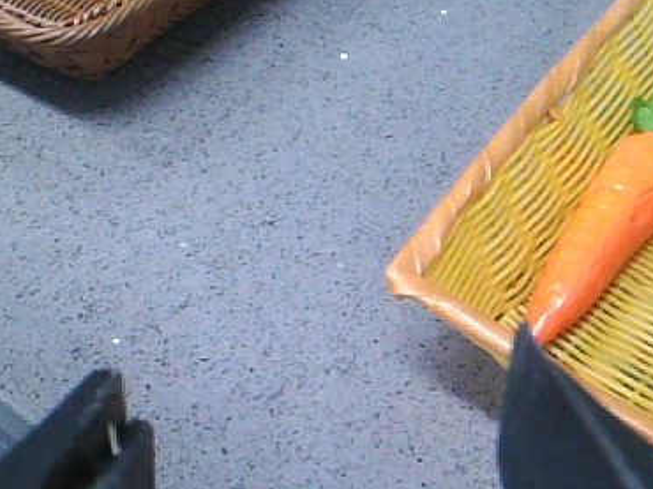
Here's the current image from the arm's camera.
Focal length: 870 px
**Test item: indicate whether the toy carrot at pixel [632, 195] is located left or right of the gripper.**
right

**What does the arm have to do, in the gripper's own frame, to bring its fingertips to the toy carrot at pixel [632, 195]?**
right: 5.9 inches, down: 3.0 inches, forward: 11.2 inches

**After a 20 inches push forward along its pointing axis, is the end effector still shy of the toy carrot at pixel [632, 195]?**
no

